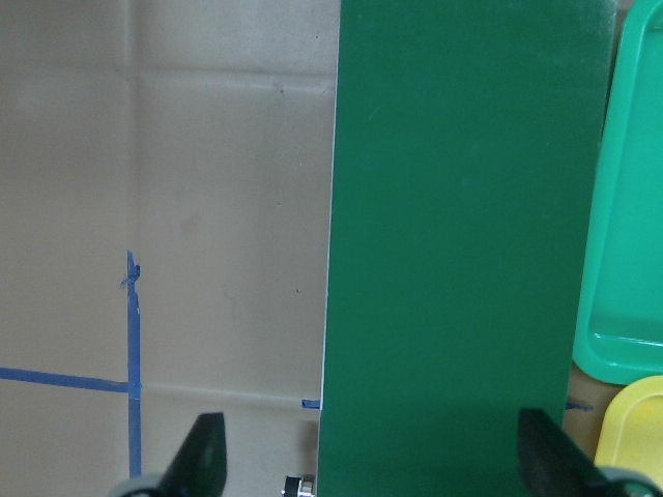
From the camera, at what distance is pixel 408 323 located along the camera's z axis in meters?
0.289

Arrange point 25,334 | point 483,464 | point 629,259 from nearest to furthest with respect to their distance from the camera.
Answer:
point 483,464 → point 629,259 → point 25,334

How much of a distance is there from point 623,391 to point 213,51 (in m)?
0.372

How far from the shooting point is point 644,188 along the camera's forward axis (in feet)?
1.089

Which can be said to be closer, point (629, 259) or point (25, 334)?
point (629, 259)

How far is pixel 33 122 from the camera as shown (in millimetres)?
363

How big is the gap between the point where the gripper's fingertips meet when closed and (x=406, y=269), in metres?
0.136

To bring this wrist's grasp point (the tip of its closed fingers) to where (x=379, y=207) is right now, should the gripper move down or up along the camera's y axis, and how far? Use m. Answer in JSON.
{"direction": "up", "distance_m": 0.082}

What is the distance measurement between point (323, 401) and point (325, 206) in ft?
0.450

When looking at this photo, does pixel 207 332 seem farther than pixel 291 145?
Yes

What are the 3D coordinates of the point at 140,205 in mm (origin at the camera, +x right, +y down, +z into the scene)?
(-150, -30, 365)

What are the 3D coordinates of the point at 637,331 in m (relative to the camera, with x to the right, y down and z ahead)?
(0.218, 0.063, 0.346)

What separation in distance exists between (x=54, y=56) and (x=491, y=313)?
0.359 metres

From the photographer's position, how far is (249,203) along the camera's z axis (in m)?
0.357

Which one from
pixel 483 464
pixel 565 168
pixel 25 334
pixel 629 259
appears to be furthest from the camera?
pixel 25 334

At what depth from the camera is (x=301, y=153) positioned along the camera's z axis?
34.9 cm

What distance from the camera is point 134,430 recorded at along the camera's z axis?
0.395 metres

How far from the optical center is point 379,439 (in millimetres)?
302

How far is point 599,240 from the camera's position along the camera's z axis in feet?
1.039

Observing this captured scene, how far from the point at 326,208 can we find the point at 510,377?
0.168 m

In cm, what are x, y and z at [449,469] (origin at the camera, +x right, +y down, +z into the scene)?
(7.0, 14.2, 30.2)

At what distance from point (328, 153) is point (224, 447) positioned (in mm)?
240

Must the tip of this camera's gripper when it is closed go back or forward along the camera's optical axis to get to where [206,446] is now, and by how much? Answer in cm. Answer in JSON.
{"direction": "back", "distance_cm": 3.5}

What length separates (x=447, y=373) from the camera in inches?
11.51

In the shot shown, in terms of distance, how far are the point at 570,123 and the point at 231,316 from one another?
0.875ft

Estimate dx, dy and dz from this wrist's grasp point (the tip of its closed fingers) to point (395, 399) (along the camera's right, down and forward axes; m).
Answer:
(0.025, 0.036, 0.138)

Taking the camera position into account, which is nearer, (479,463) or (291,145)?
(479,463)
